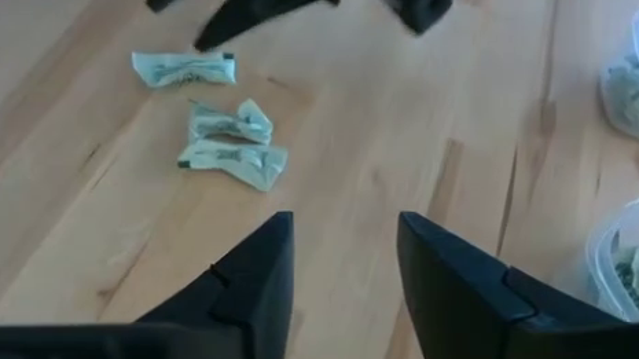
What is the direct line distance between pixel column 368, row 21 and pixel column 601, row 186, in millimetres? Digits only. 189
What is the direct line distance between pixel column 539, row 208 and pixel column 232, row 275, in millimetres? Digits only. 247
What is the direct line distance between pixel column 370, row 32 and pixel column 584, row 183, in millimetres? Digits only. 173
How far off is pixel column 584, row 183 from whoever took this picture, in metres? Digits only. 0.285
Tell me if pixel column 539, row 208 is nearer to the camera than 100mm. no
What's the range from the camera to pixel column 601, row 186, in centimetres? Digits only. 28.6
